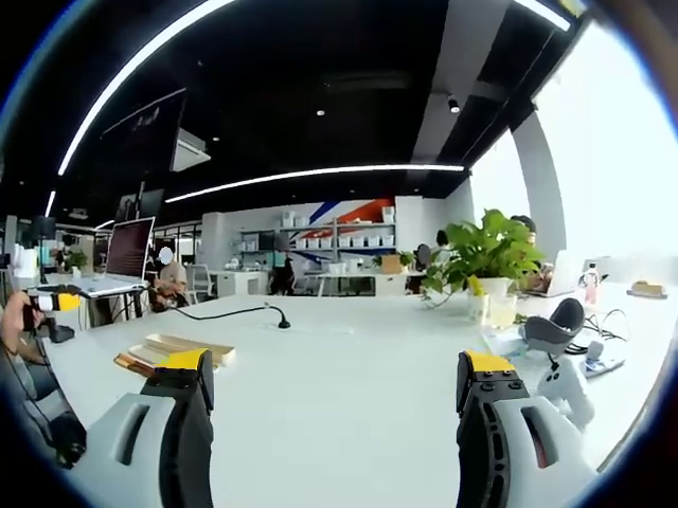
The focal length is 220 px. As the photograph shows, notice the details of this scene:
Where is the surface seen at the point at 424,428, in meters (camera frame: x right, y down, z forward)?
(0.102, 0.202, 0.186)

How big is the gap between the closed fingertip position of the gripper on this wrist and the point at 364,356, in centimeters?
33.6

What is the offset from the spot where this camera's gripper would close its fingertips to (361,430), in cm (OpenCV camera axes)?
(1.8, 14.9, 7.1)

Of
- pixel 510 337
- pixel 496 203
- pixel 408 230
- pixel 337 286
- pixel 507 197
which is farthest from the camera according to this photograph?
pixel 408 230

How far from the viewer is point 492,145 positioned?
246.4cm

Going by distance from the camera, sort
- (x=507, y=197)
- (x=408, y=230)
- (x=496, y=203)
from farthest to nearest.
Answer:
(x=408, y=230) → (x=496, y=203) → (x=507, y=197)

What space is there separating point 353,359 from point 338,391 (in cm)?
12.0

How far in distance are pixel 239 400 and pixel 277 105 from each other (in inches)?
119.79

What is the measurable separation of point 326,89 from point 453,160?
2.795 m

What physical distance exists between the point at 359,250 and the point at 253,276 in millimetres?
2412

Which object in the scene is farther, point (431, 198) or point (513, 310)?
point (431, 198)

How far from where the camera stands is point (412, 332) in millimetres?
543

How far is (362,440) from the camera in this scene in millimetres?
180

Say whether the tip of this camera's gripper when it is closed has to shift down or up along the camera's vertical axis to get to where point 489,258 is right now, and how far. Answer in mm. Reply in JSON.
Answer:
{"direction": "up", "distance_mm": 41}

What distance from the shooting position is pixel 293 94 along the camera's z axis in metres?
2.167

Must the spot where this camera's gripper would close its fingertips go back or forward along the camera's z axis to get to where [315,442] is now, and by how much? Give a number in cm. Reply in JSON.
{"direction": "forward", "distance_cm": 5.0}

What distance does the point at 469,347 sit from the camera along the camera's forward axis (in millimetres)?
393

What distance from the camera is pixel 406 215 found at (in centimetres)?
497.4

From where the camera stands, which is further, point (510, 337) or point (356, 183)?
point (356, 183)

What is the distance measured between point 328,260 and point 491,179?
12.467 feet

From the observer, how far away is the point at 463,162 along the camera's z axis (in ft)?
11.522

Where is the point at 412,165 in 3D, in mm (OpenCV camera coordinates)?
(1317, -1536, 3498)

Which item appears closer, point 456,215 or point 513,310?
point 513,310

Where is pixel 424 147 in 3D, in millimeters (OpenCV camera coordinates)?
(1413, -1719, 3110)

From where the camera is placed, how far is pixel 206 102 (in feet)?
6.368

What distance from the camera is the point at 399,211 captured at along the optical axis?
16.437 feet

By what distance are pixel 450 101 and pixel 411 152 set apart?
1.554 m
